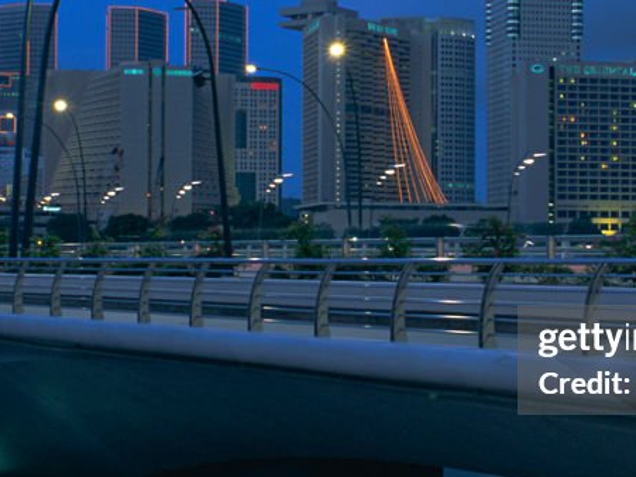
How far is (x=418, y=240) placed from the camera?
136 feet

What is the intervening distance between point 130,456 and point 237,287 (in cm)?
360

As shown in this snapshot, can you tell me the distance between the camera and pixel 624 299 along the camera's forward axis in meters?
14.7

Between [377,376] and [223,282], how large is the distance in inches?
345

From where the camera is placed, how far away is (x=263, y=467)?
93.5 ft

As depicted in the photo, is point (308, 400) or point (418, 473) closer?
point (308, 400)

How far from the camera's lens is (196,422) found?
2268 cm

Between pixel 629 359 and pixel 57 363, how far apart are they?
13919 mm

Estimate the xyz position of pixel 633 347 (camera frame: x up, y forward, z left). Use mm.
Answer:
(-939, 12792, -2711)

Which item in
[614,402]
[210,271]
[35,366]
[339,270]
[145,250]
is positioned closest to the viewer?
[614,402]

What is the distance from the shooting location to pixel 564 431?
553 inches

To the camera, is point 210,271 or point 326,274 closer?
point 326,274

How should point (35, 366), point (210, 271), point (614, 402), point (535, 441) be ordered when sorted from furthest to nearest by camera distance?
point (35, 366)
point (210, 271)
point (535, 441)
point (614, 402)

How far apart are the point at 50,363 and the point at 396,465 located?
756cm

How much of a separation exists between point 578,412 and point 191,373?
8.37 meters

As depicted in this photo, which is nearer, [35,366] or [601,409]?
[601,409]

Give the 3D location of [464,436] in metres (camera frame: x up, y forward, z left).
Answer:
(-2.09, 15.85, -1.55)

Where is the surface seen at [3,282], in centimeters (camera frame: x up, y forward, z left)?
(-98, 3349, 695)

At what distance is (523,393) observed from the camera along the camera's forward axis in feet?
44.3

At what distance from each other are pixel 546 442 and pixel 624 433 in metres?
1.52

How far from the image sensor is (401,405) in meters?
16.1

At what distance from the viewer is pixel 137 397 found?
23307 mm

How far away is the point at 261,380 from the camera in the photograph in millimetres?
18797
